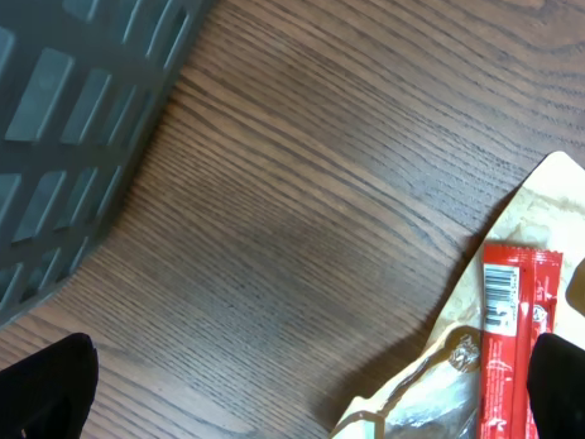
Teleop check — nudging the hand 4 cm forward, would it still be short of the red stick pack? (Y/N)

Y.

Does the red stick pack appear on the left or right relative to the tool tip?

Right.

